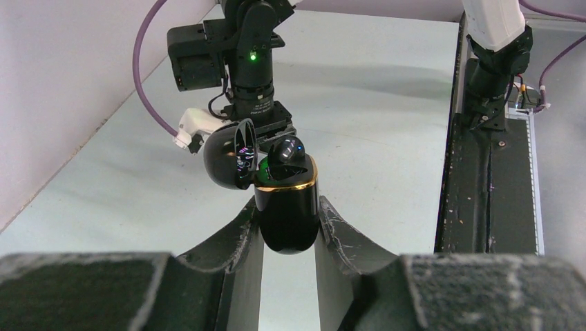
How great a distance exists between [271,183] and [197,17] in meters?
0.960

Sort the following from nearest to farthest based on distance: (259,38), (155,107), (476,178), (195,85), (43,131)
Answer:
(259,38) < (195,85) < (476,178) < (43,131) < (155,107)

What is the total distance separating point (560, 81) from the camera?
0.580m

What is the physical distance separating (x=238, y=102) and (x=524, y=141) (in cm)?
48.5

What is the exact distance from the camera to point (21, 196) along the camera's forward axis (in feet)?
1.831

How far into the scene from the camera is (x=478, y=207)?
0.449m

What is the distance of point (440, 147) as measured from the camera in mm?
527

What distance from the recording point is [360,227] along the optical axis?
17.99 inches

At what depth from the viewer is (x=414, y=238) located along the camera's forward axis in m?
0.437

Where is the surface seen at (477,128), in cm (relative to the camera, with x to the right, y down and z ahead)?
(33.0, -6.7, 53.4)

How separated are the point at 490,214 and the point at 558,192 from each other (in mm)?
115

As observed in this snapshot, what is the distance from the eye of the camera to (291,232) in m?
0.103

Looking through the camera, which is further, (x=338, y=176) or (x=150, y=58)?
(x=150, y=58)

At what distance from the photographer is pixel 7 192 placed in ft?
1.769

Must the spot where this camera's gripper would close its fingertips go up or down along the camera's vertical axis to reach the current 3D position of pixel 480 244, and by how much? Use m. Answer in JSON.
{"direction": "down", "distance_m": 0.093}

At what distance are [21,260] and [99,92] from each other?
76.3 centimetres

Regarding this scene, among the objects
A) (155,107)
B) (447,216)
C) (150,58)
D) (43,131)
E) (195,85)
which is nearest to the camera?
(195,85)

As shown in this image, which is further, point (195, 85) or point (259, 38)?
point (195, 85)

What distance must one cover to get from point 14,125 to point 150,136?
221 millimetres

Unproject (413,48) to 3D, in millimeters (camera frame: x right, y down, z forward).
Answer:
(278, -276, 695)

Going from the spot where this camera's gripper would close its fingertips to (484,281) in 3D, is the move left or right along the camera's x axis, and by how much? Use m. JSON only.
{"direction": "right", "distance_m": 0.022}

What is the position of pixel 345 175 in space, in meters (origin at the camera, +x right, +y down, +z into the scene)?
(0.087, 0.017, 0.514)

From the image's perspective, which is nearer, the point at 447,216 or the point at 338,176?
the point at 447,216

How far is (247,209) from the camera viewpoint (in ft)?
0.410

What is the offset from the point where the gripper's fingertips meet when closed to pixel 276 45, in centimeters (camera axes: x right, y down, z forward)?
(-2.1, -16.5, 21.1)

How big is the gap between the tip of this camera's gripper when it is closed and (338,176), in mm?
373

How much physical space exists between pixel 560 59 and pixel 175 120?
82.5 centimetres
